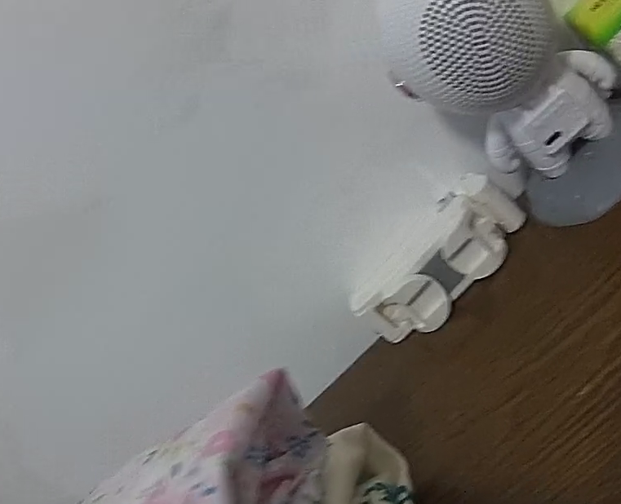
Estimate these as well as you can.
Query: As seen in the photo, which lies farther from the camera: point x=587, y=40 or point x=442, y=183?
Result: point x=442, y=183
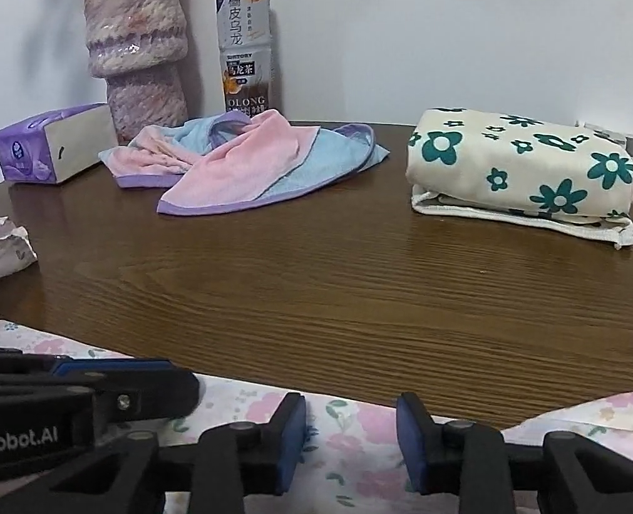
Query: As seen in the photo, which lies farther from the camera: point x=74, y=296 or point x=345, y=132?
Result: point x=345, y=132
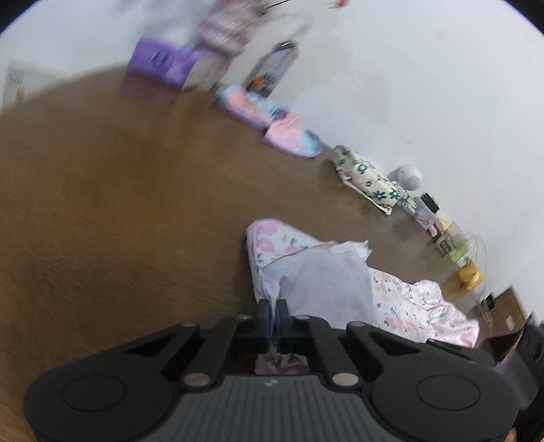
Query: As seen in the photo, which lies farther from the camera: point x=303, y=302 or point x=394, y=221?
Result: point x=394, y=221
